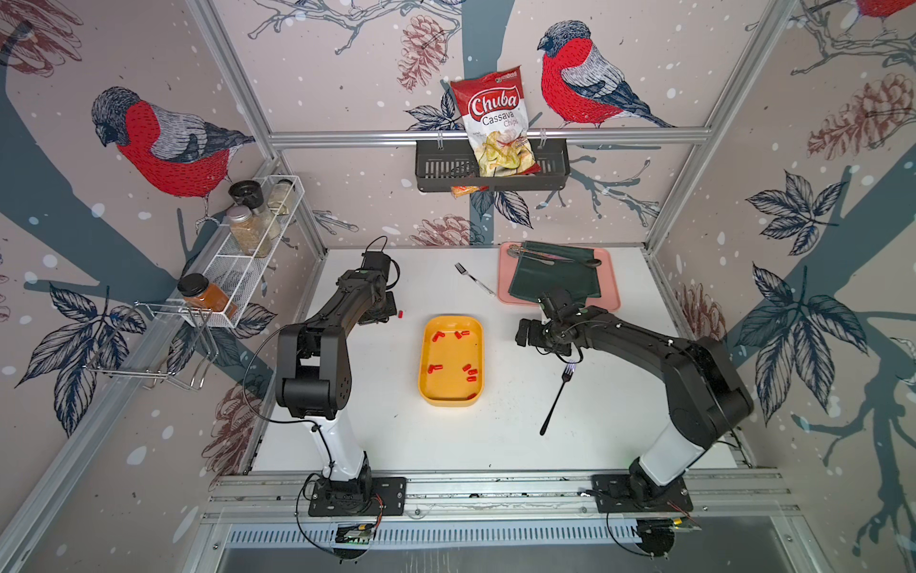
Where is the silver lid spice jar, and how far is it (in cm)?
(246, 227), 72.2 cm
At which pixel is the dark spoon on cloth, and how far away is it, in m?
(517, 250), 1.207 m
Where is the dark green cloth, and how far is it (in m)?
(533, 279), 1.149 m
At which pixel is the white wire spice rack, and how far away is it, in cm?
(216, 298), 63.8 cm
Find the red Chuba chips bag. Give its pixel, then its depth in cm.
(494, 106), 83.0 cm
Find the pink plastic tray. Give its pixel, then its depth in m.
(508, 264), 1.179 m
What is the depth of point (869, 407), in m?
0.601
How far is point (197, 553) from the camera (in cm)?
69.8
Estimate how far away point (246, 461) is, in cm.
84.3
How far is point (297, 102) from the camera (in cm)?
89.8
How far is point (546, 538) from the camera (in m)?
0.706
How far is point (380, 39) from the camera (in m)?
0.803
